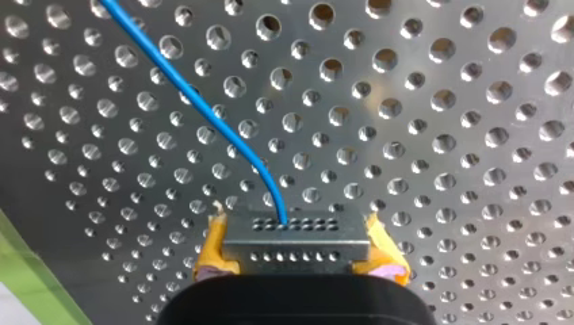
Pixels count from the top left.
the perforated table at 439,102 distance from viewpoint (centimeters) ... 16.1
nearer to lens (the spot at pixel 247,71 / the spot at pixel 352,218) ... spot at pixel 352,218
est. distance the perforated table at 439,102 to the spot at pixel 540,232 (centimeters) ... 8.6
